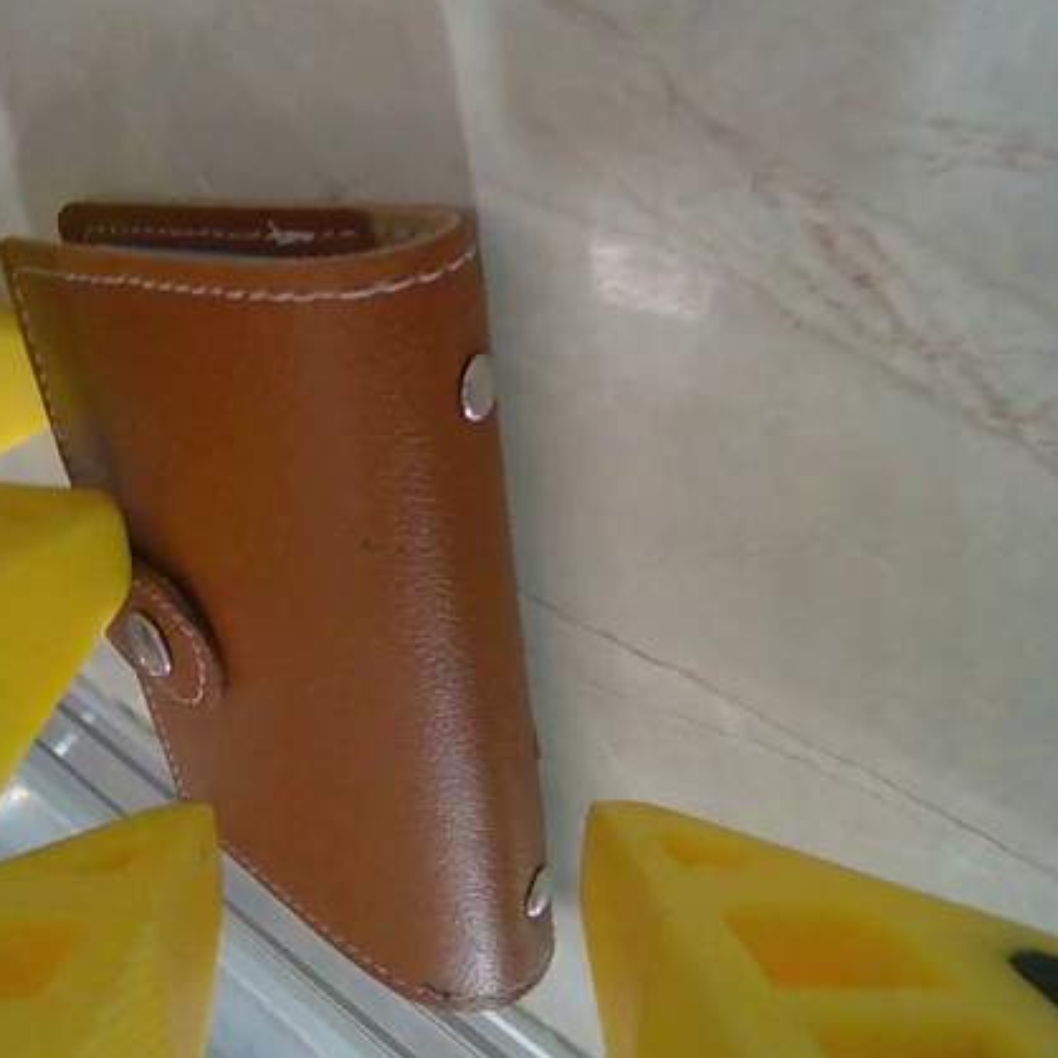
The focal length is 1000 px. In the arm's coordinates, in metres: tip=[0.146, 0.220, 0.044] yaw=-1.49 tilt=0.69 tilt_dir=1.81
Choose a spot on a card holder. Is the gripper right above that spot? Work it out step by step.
Card holder: pixel (261, 373)
Going straight down, the gripper lands at: (596, 643)
Offset right in the image ≈ -0.029 m
Offset up in the image ≈ 0.035 m
Image right, in the arm's axes = (cos(yaw), sin(yaw)) = (cos(-1.49), sin(-1.49)) = (0.081, -0.997)
Image up, in the arm's axes = (-sin(yaw), cos(yaw)) = (0.997, 0.081)
Move = offset right × image right + offset up × image up = -0.029 × (0.081, -0.997) + 0.035 × (0.997, 0.081) = (0.033, 0.032) m
New position = tip + move = (0.146, 0.220) + (0.033, 0.032) = (0.179, 0.252) m
Length of the move = √(0.033² + 0.032²) = 0.046 m
Lined up (within 0.02 m)? 0.046 ≥ 0.02, so no
